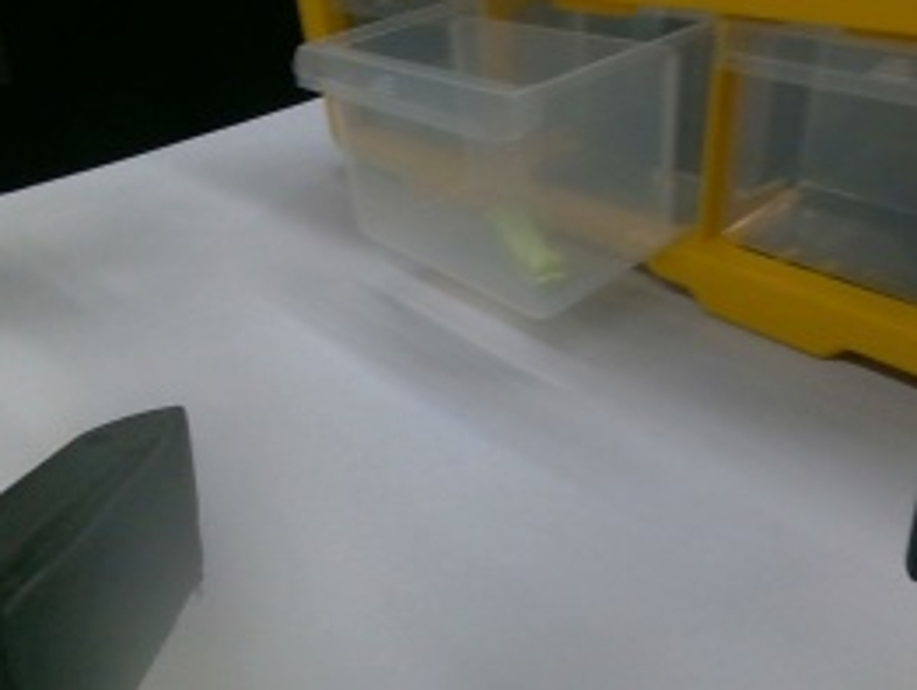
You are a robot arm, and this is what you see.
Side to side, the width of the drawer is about 5.5in.
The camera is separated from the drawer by 8.4in.
